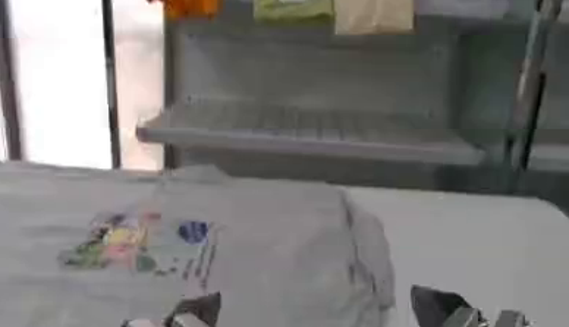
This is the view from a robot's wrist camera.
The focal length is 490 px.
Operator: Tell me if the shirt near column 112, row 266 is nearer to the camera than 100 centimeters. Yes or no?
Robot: yes
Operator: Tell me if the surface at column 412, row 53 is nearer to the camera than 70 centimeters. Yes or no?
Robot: no
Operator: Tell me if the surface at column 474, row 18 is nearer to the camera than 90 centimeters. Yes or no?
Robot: no
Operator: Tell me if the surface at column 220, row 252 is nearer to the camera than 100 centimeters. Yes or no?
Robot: yes
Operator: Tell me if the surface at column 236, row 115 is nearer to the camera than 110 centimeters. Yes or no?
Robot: no
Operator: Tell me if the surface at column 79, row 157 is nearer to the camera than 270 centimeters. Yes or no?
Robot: yes
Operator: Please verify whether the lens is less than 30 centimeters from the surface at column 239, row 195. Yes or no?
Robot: no
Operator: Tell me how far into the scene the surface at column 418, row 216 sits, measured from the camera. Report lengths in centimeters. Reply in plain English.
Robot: By my estimate, the surface at column 418, row 216 is 63.2 centimeters from the camera.
